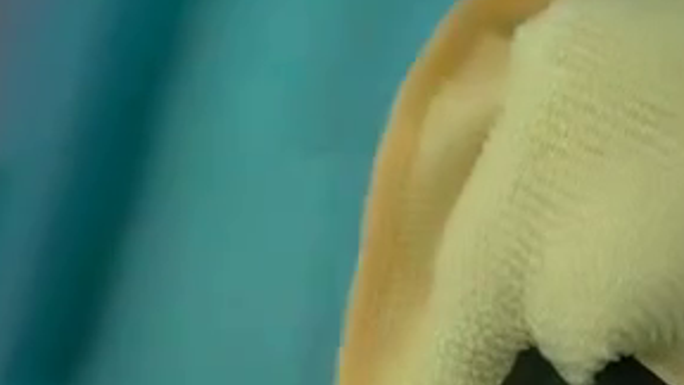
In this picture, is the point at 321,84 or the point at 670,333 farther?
the point at 321,84

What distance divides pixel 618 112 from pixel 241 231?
8.61 inches

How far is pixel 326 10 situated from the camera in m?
0.321

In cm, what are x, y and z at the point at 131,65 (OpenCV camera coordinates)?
(-8.5, -5.2, 35.0)

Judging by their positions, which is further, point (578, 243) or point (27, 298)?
point (27, 298)

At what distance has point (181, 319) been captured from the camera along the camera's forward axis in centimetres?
30.0

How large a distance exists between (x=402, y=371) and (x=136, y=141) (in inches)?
9.68

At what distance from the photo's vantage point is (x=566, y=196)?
0.096 m

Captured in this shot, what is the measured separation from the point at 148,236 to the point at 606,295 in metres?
0.251

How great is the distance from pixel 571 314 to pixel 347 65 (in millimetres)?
227

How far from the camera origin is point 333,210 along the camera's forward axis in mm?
290

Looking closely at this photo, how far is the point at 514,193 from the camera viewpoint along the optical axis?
0.324 ft

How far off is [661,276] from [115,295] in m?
0.256

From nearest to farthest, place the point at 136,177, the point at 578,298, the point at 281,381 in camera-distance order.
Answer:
1. the point at 578,298
2. the point at 281,381
3. the point at 136,177

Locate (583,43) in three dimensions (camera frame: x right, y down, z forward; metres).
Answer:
(0.032, -0.020, 0.100)

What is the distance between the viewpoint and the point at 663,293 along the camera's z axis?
0.094m

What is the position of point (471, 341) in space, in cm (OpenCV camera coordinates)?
(1.7, 2.0, 10.1)

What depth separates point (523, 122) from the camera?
100 mm

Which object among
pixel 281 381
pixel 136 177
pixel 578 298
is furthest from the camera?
pixel 136 177

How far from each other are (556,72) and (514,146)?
1.1 centimetres

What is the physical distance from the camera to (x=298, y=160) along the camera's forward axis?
303mm

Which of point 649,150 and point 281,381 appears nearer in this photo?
point 649,150

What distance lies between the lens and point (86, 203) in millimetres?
335
